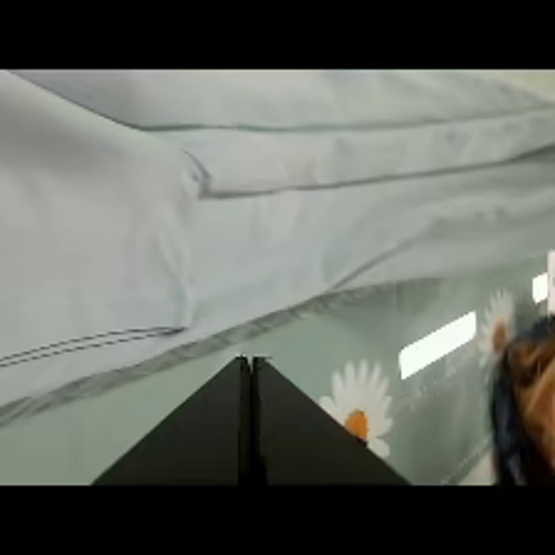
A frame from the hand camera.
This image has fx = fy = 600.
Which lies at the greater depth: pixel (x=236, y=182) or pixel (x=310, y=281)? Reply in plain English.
The more distant is pixel (x=310, y=281).

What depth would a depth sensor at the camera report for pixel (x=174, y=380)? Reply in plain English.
Close to 331 mm.

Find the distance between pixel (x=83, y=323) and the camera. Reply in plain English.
Estimated at 285 mm.

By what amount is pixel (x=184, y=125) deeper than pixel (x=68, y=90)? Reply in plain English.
Around 54 mm, I think.

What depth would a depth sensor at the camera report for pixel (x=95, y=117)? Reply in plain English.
Depth: 281 mm.

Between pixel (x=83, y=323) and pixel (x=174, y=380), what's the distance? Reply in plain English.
My estimate is 68 mm.

